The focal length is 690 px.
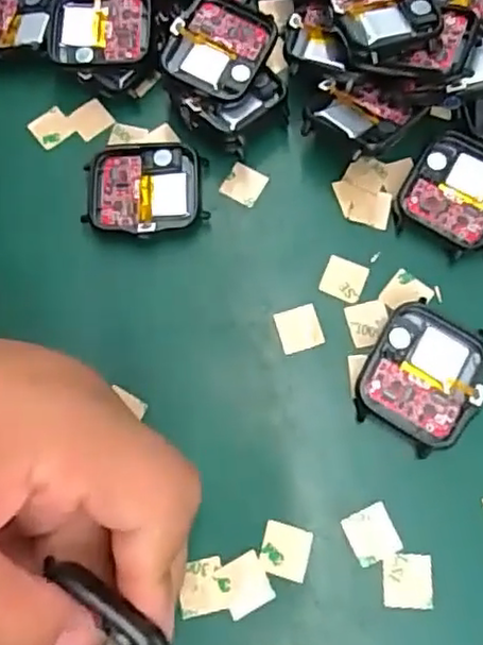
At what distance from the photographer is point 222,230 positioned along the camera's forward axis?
0.272 m

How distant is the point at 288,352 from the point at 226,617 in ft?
0.284

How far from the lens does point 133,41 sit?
0.880 feet

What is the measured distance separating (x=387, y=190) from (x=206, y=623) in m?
0.164

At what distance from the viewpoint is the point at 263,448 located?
0.254 metres

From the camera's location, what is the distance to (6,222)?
270mm

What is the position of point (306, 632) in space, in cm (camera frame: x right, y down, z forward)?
(2.0, 9.4, 24.4)

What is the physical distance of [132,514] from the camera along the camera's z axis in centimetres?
19.0

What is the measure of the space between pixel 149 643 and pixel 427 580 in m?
0.096

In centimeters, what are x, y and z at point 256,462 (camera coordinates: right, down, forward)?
(0.5, 4.5, 25.3)

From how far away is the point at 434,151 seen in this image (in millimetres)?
267

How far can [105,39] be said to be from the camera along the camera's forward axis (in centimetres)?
27.0

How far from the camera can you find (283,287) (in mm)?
264

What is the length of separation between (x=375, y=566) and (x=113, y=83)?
203mm

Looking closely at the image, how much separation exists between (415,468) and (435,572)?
3.1cm

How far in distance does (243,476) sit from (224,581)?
32 mm

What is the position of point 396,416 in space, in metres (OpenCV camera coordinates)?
(0.052, 0.029, 0.249)

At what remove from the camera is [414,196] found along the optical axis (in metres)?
0.265

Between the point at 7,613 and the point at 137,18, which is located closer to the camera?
the point at 7,613
